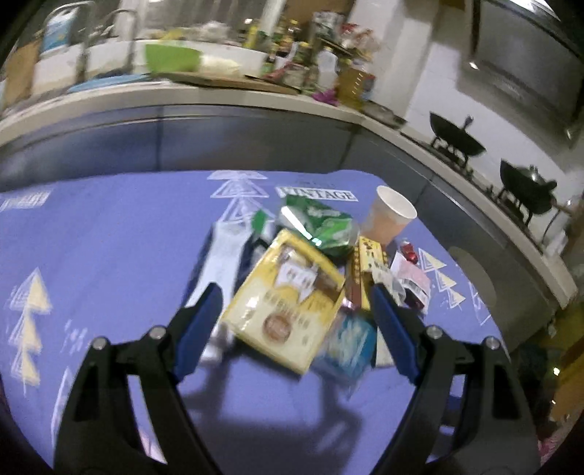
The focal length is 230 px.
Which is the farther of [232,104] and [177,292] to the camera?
[232,104]

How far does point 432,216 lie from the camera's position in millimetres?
705

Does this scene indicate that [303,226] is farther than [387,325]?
Yes

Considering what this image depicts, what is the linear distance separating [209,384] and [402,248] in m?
0.305

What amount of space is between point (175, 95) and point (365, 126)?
2.364 ft

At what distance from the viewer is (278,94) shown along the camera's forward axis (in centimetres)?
57.4

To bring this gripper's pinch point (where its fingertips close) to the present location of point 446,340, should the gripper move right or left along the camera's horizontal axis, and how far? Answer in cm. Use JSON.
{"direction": "right", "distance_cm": 5.8}

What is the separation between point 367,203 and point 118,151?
0.582m

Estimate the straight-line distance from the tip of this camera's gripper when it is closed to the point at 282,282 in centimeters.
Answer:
4.1

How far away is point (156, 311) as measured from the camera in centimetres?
17.3

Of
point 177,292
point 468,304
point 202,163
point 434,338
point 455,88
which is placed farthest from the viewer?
point 455,88

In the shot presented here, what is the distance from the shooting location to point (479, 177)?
32.22 inches

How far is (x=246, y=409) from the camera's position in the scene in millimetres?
138

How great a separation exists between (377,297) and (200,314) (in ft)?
0.278

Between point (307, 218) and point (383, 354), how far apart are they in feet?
0.583

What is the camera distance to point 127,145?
0.387 meters

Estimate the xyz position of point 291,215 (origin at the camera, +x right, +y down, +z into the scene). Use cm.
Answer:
(-0.6, -1.9, 26.1)

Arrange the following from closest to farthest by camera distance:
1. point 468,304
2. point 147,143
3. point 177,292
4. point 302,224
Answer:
point 177,292, point 302,224, point 468,304, point 147,143

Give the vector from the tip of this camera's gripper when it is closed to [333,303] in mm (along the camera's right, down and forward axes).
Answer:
(32, 26, 52)

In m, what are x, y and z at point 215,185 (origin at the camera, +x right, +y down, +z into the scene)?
(-0.133, -0.076, 0.348)

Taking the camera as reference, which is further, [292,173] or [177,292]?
[292,173]

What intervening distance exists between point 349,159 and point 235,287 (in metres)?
0.889

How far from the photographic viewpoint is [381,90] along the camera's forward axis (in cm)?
109.9

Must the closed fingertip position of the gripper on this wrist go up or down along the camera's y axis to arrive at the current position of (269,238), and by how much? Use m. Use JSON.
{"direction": "up", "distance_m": 0.029}

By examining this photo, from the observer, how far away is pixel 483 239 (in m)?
0.567

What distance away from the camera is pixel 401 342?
7.5 centimetres

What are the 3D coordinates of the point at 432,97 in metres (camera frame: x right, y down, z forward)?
(0.791, -0.778, 0.958)
